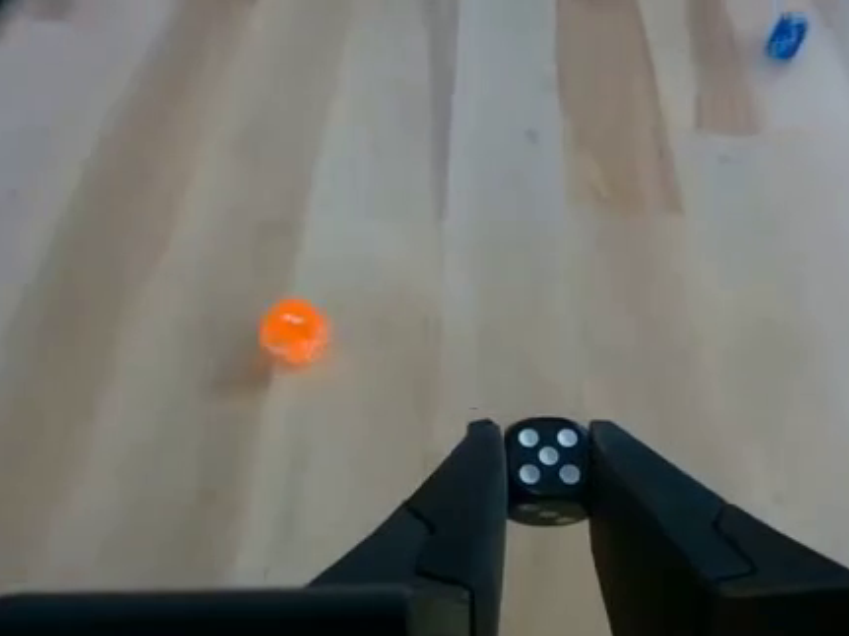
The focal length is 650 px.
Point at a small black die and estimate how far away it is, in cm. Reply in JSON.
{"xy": [546, 442], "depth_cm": 10.7}
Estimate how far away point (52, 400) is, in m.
0.175
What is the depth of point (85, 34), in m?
0.265
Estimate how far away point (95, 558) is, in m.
0.154
